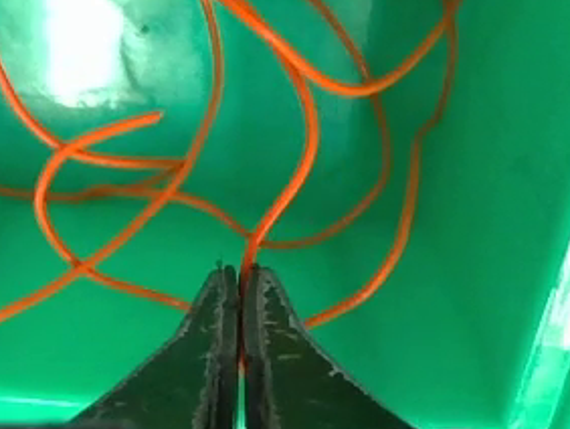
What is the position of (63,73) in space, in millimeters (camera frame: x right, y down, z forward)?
(-56, -35, 196)

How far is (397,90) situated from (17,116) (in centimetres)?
9.7

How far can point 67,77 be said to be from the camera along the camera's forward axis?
0.196 metres

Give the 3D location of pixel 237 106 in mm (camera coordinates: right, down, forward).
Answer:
(-12, -28, 202)

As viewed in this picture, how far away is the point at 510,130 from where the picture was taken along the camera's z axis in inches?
6.24

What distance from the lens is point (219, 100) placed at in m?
0.201

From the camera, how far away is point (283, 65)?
19.6 cm

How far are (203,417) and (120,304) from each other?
3.73 inches

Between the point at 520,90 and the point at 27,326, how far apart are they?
0.361 feet

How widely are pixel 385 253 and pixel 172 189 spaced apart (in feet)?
0.183

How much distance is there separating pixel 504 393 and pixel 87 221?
10.7 centimetres

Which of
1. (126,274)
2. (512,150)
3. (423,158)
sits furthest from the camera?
(423,158)

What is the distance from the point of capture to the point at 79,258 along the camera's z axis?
0.609 ft

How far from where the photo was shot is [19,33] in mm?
191

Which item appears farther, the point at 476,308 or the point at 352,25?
the point at 352,25

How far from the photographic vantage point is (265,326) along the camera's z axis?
113 mm

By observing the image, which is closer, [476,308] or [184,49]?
[476,308]

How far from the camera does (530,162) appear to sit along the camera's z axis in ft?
0.490

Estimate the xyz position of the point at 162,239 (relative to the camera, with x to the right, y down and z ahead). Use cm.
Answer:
(-3.0, 0.6, 19.6)

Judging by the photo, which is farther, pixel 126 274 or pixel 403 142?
pixel 403 142

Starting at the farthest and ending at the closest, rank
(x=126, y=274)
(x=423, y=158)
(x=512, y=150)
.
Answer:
(x=423, y=158), (x=126, y=274), (x=512, y=150)

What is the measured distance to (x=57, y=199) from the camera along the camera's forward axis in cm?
20.6

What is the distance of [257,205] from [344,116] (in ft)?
0.109
